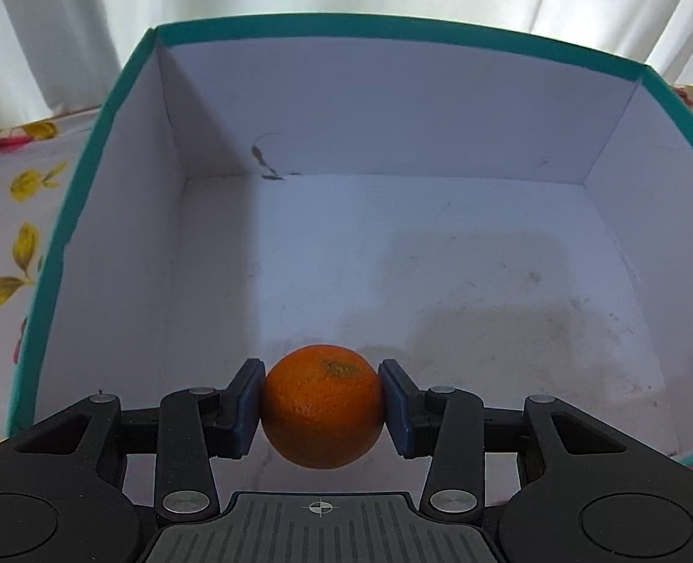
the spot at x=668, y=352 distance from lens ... 9 inches.
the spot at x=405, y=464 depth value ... 8 inches.
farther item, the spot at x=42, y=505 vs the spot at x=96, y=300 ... The spot at x=96, y=300.
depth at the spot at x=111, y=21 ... 10 inches.
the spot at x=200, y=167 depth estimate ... 10 inches.
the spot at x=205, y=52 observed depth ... 8 inches.
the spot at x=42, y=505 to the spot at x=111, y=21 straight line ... 13 inches.
